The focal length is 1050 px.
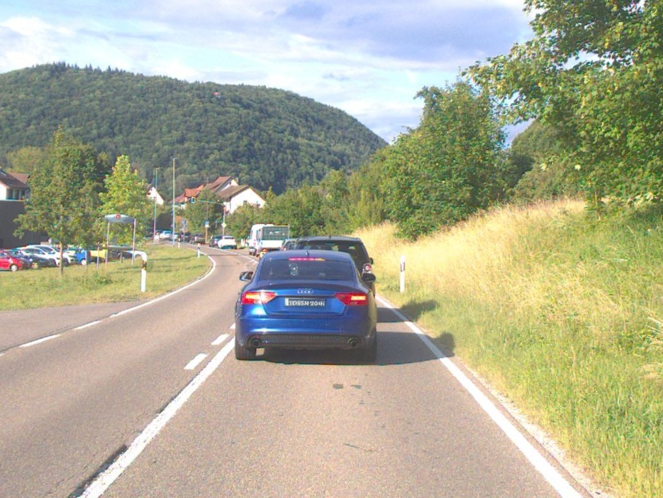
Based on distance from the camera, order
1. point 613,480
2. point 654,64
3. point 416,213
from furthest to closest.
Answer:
point 416,213 → point 654,64 → point 613,480

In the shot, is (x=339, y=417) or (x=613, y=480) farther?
(x=339, y=417)

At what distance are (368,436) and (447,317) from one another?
11.6 m

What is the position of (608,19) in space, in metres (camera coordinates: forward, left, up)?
(21.36, -5.67, 4.47)

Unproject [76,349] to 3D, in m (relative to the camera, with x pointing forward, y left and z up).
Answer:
(14.81, 3.56, -1.34)

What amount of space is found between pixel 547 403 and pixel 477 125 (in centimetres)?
4296

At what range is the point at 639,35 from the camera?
58.3 ft

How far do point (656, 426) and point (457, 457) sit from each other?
1724 millimetres

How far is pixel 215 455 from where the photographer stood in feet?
24.6

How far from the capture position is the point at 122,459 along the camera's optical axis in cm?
737

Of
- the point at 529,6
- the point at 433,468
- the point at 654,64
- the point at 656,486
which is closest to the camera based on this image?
the point at 656,486

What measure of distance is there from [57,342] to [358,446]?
8.71 metres

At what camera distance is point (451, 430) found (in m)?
8.67

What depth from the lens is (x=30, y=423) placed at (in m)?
8.70

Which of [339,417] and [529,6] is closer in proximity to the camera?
[339,417]

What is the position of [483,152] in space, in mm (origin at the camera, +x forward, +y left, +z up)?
(51486, -7452, 4506)

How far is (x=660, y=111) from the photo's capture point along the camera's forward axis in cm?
2010

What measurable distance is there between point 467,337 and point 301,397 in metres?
5.75

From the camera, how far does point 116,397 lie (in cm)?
1015

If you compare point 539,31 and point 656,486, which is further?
point 539,31

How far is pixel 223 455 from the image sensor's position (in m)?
7.52

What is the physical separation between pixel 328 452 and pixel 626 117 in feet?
49.7

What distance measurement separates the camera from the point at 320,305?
12736mm
